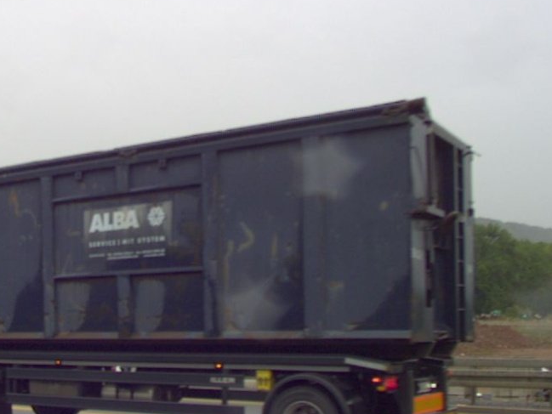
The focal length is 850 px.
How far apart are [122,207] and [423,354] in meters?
4.02

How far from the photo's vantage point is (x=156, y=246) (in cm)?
1037

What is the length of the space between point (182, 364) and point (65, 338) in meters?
1.81

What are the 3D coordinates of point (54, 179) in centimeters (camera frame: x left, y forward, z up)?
(292, 1109, 39)

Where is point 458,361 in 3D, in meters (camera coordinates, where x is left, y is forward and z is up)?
(-1.73, 8.72, -1.47)

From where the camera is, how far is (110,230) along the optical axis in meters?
10.7

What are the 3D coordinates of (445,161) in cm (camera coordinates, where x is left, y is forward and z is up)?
(-159, 894, 40)

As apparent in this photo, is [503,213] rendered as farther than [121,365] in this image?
No

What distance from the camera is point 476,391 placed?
892cm

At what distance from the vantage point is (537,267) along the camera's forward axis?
872cm

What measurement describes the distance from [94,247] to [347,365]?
11.5ft

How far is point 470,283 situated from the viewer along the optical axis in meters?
8.76

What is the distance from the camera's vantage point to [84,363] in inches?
425

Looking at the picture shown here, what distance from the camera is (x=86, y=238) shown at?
10.8 m

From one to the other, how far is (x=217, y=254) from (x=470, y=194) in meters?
2.79

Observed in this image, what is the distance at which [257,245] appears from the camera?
9805 millimetres

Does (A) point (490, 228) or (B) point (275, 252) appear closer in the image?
(A) point (490, 228)

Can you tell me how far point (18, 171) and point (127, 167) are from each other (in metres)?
1.82

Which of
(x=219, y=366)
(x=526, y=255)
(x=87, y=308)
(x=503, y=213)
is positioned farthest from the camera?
(x=87, y=308)

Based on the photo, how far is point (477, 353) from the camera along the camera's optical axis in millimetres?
8710

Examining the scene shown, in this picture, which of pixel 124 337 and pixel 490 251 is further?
pixel 124 337

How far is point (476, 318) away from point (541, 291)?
602mm

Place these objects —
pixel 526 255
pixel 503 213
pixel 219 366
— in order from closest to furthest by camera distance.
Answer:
pixel 526 255 < pixel 503 213 < pixel 219 366
